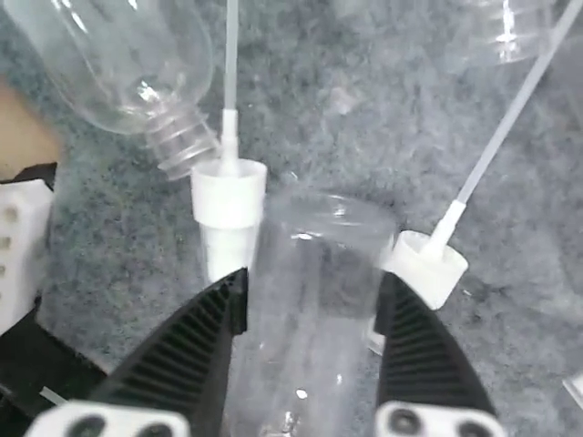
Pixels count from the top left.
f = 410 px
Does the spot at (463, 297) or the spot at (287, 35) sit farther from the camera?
spot at (463, 297)
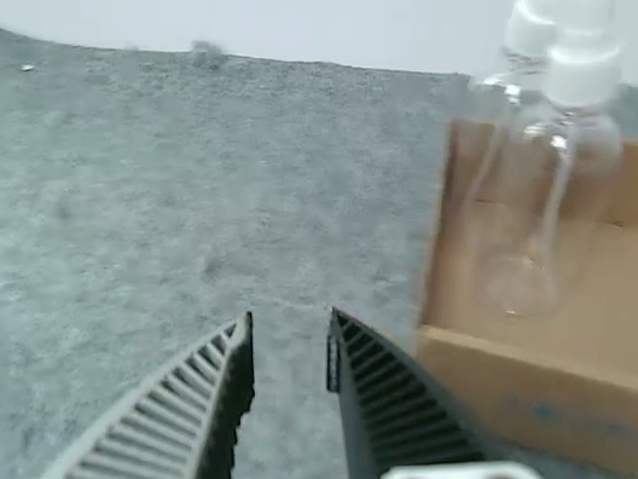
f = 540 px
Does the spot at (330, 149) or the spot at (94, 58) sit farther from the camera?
spot at (94, 58)
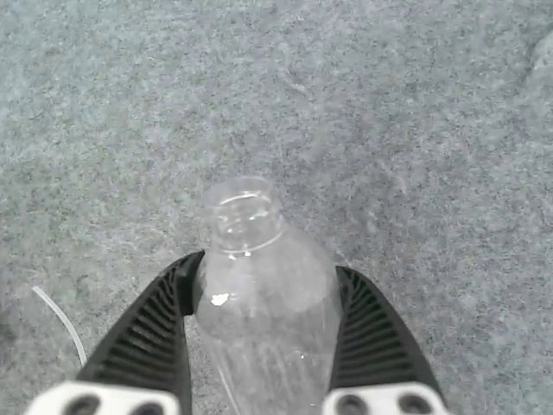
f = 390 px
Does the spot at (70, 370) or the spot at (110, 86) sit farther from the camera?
spot at (110, 86)
